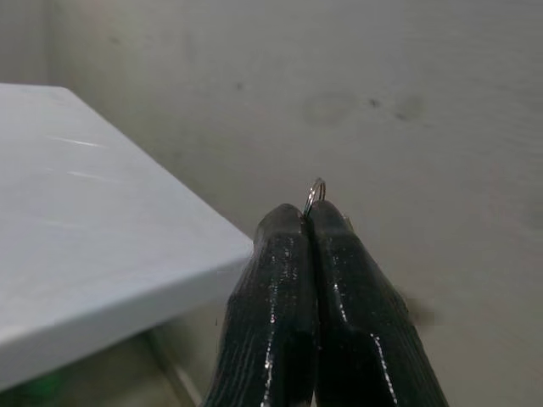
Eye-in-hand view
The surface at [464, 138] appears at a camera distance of 25.7 cm.
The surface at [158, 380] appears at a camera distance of 91.8 cm.
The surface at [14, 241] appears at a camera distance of 27.7 cm.
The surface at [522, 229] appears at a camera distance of 23.9 cm.
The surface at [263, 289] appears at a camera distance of 6.1 cm.
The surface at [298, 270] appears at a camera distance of 6.6 cm.
